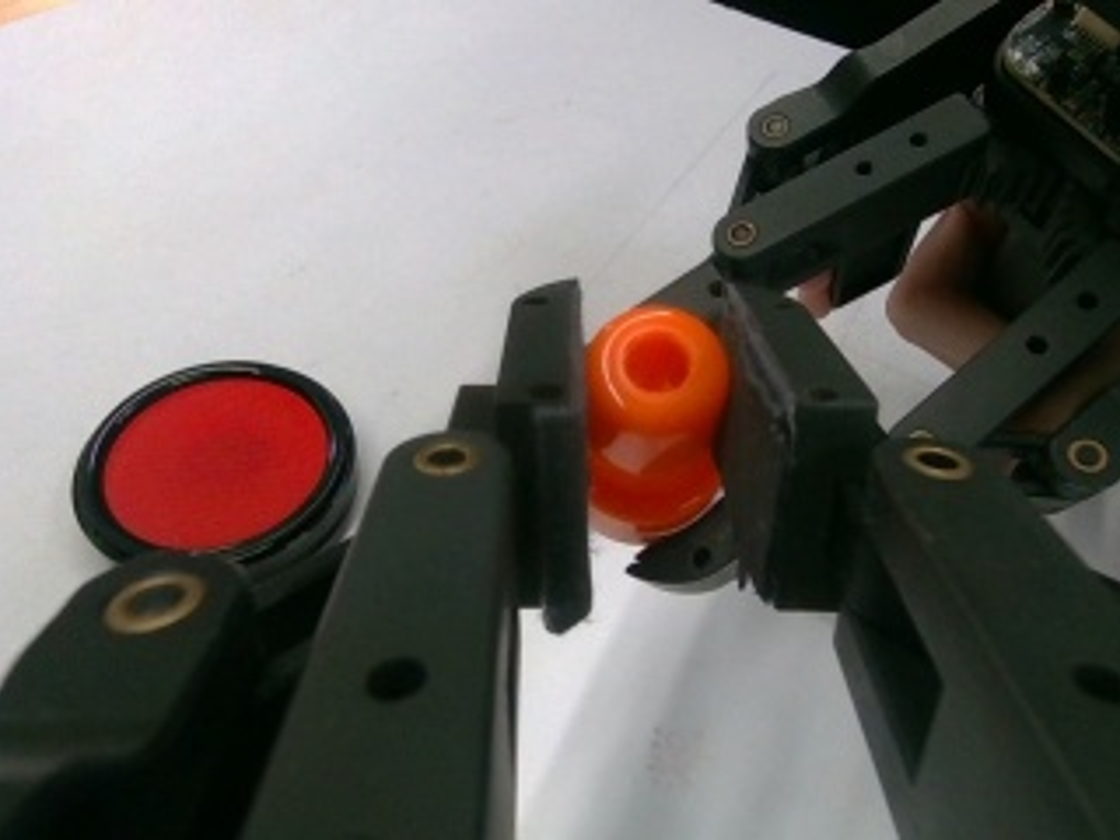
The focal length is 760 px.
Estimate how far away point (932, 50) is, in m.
0.13
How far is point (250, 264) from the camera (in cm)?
26.2
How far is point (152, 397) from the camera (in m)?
0.21
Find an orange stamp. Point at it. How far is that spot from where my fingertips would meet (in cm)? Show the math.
Where the fingertips would meet: at (631, 387), depth: about 10.8 cm
Orange stamp: at (656, 435), depth: about 10.1 cm
Ahead = object depth - fingertip depth = 10.1 - 10.8 = -0.7 cm
Right of the fingertips: about 0.3 cm
Down from the fingertips: about 0.7 cm
Total distance = sqrt(ahead^2 + right^2 + down^2) = sqrt((-0.7)^2 + 0.3^2 + 0.7^2) = 1.0 cm
